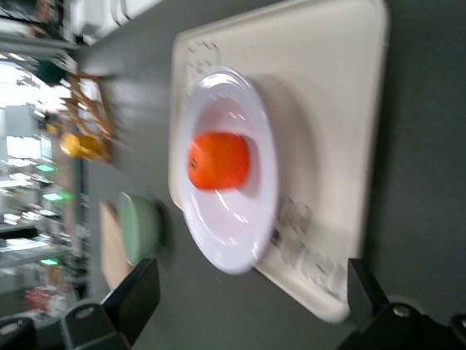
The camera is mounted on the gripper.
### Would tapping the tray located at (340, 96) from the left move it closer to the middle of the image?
No

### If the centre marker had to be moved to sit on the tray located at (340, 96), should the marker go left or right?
Right

